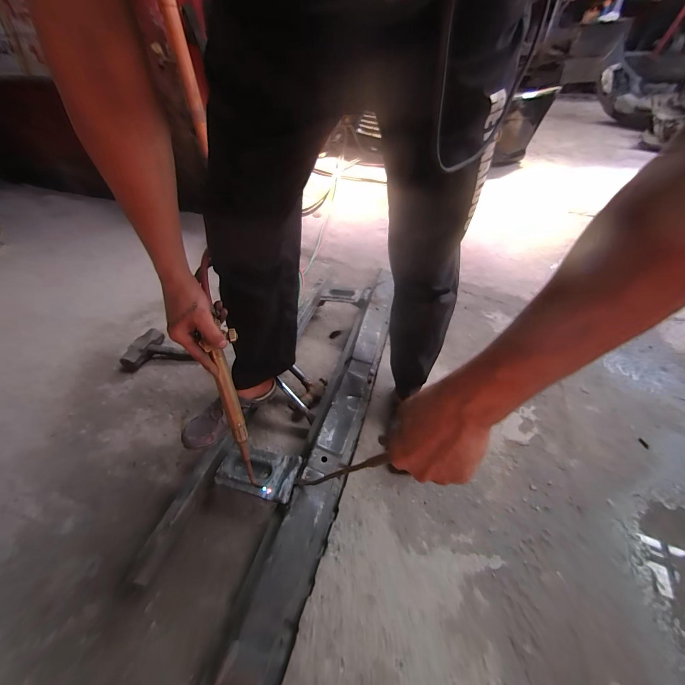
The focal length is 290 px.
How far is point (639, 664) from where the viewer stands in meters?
0.504

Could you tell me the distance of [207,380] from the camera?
0.927m

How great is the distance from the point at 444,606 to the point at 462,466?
49.6cm

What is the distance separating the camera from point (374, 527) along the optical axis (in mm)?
645

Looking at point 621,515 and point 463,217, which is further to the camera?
point 621,515

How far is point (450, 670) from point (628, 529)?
0.486 meters

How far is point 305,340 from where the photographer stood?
107.4 centimetres

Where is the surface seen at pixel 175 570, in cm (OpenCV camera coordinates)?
(-34.0, 46.4, 58.7)

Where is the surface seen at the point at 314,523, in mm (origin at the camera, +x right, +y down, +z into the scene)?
(-56, 360, 572)

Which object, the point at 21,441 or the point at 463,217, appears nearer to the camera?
the point at 463,217

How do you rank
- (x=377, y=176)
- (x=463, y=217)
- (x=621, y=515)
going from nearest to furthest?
(x=463, y=217)
(x=621, y=515)
(x=377, y=176)

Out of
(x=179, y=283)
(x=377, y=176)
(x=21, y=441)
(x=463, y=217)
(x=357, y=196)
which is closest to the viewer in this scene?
(x=179, y=283)

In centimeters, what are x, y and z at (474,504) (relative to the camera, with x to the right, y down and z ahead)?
(30.9, 37.9, 67.7)

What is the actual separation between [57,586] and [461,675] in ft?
2.588

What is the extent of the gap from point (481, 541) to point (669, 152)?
28.40 inches

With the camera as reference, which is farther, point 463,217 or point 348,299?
point 348,299

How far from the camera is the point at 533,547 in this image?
0.622 m

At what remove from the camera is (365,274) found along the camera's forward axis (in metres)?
1.366

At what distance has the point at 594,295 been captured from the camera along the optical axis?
0.189 metres

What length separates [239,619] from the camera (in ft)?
1.611

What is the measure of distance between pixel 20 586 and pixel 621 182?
297.1cm

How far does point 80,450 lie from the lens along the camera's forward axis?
0.789 meters
